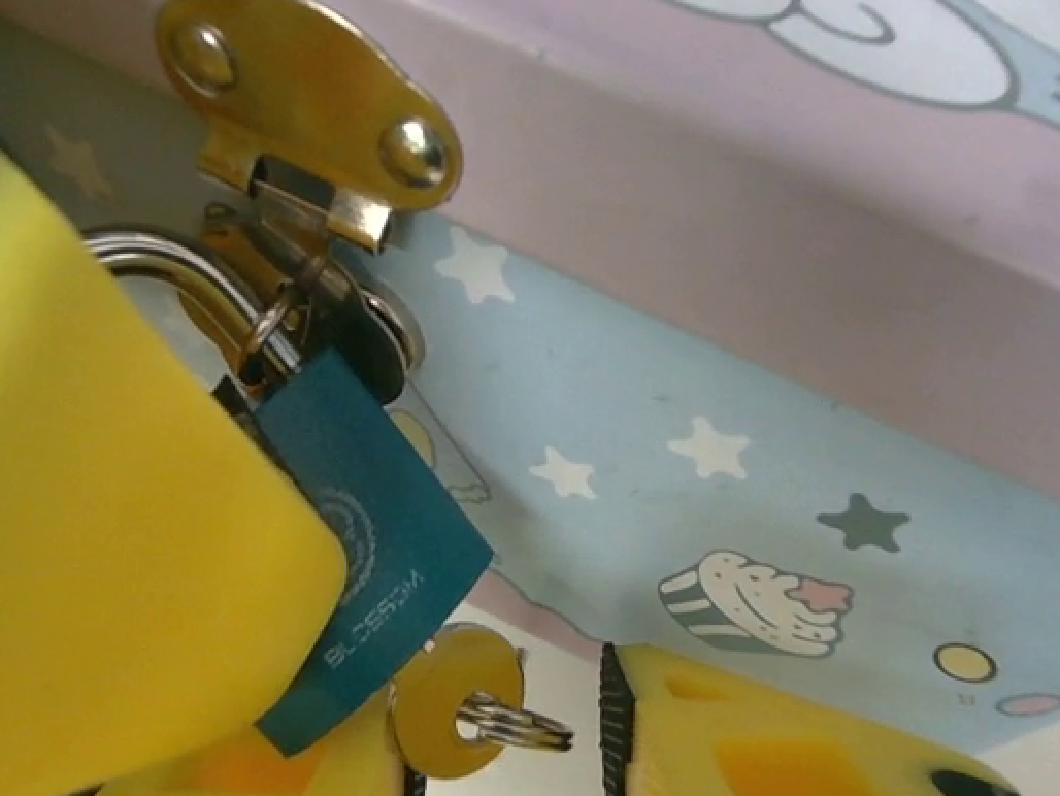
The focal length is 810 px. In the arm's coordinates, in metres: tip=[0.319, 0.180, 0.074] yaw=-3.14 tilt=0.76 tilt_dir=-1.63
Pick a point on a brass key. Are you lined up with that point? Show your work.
Brass key: pixel (448, 702)
Spot straight below the gripper: (516, 684)
Offset right in the picture ≈ -0.008 m
Offset up in the picture ≈ -0.001 m
Picture right, in the arm's axes = (cos(yaw), sin(yaw)) = (cos(-3.14), sin(-3.14)) = (-1.000, -0.002)
Picture up, in the arm's axes = (-sin(yaw), cos(yaw)) = (0.002, -1.000)
Move = offset right × picture right + offset up × picture up = -0.008 × (-1.000, -0.002) + (-0.001) × (0.002, -1.000) = (0.008, 0.001) m
Target = tip + move = (0.319, 0.180) + (0.008, 0.001) = (0.327, 0.181) m
Distance to move = √(0.008² + 0.001²) = 0.008 m
Lined up (within 0.02 m)? 0.008 < 0.02, so yes
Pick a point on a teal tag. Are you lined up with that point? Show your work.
Teal tag: pixel (366, 539)
Spot straight below the gripper: (516, 684)
Offset right in the picture ≈ -0.014 m
Offset up in the picture ≈ 0.012 m
Picture right, in the arm's axes = (cos(yaw), sin(yaw)) = (cos(-3.14), sin(-3.14)) = (-1.000, -0.002)
Picture up, in the arm's axes = (-sin(yaw), cos(yaw)) = (0.002, -1.000)
Move = offset right × picture right + offset up × picture up = -0.014 × (-1.000, -0.002) + 0.012 × (0.002, -1.000) = (0.014, -0.012) m
Target = tip + move = (0.319, 0.180) + (0.014, -0.012) = (0.333, 0.168) m
Distance to move = √(0.014² + (-0.012)²) = 0.018 m
Lined up (within 0.02 m)? 0.018 < 0.02, so yes
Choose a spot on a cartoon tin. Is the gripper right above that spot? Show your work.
Cartoon tin: pixel (778, 436)
Spot straight below the gripper: (516, 684)
Offset right in the picture ≈ 0.018 m
Offset up in the picture ≈ 0.020 m
Picture right, in the arm's axes = (cos(yaw), sin(yaw)) = (cos(-3.14), sin(-3.14)) = (-1.000, -0.002)
Picture up, in the arm's axes = (-sin(yaw), cos(yaw)) = (0.002, -1.000)
Move = offset right × picture right + offset up × picture up = 0.018 × (-1.000, -0.002) + 0.020 × (0.002, -1.000) = (-0.018, -0.020) m
Target = tip + move = (0.319, 0.180) + (-0.018, -0.020) = (0.301, 0.160) m
Distance to move = √((-0.018)² + (-0.020)²) = 0.027 m
Lined up (within 0.02 m)? 0.027 ≥ 0.02, so no
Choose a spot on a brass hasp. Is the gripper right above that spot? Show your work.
Brass hasp: pixel (314, 106)
Spot straight below the gripper: (516, 684)
Offset right in the picture ≈ -0.017 m
Offset up in the picture ≈ 0.037 m
Picture right, in the arm's axes = (cos(yaw), sin(yaw)) = (cos(-3.14), sin(-3.14)) = (-1.000, -0.002)
Picture up, in the arm's axes = (-sin(yaw), cos(yaw)) = (0.002, -1.000)
Move = offset right × picture right + offset up × picture up = -0.017 × (-1.000, -0.002) + 0.037 × (0.002, -1.000) = (0.017, -0.037) m
Target = tip + move = (0.319, 0.180) + (0.017, -0.037) = (0.336, 0.143) m
Distance to move = √(0.017² + (-0.037)²) = 0.041 m
Lined up (within 0.02 m)? 0.041 ≥ 0.02, so no
